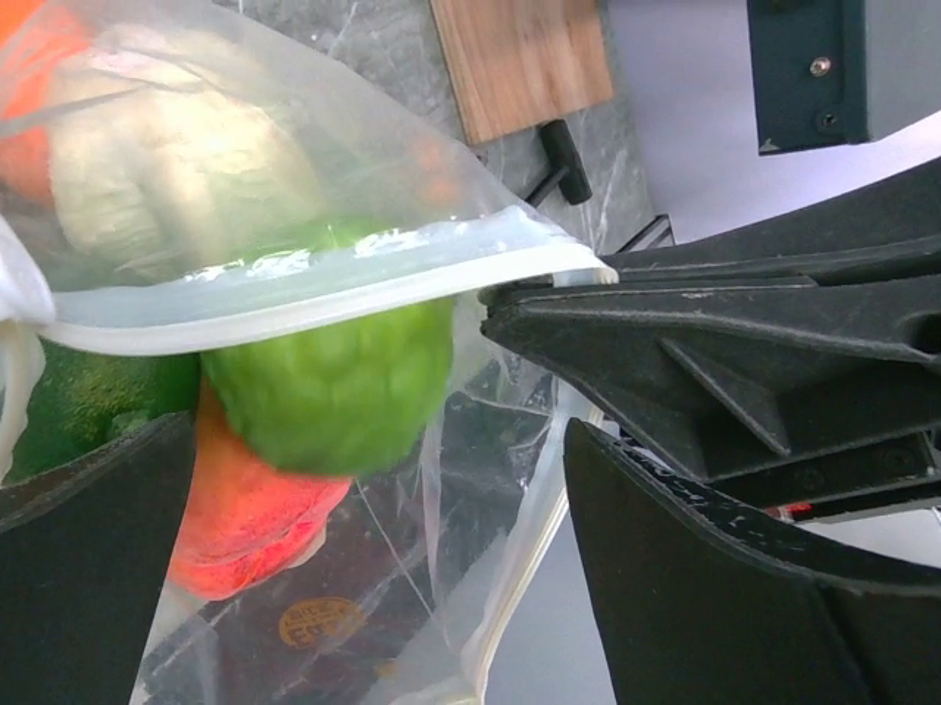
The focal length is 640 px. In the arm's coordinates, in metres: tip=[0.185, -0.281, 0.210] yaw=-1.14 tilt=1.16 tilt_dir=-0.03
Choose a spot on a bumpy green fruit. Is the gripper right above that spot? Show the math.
Bumpy green fruit: at (330, 392)
Where the gripper would land: (344, 428)
Error right in the picture ≈ -0.006 m
Error up in the picture ≈ 0.009 m
Picture right, in the arm's axes = (cos(yaw), sin(yaw)) = (cos(-1.14), sin(-1.14)) = (0.418, -0.909)
Picture up, in the arm's axes = (-sin(yaw), cos(yaw)) = (0.909, 0.418)
Move = error right * picture right + error up * picture up = -0.006 * (0.418, -0.909) + 0.009 * (0.909, 0.418) = (0.006, 0.009) m
Target = tip + move = (0.185, -0.281) + (0.006, 0.009) = (0.191, -0.272) m
Distance to move = sqrt(0.006^2 + 0.009^2) = 0.011 m
Lined up (within 0.02 m)? 0.011 < 0.02, so yes
